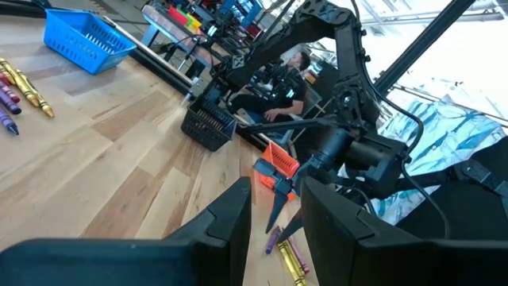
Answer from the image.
With 600 mm more along my pointing direction, would I still be short of the black basket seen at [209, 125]? Write 1 for yes and 0 for no.
0
To get my fingers lined up with the yellow crayon seen at [46, 108], which way and how far do I move sideways?
Left: 278 mm
Is the black basket left or right of the robot hand?
Left
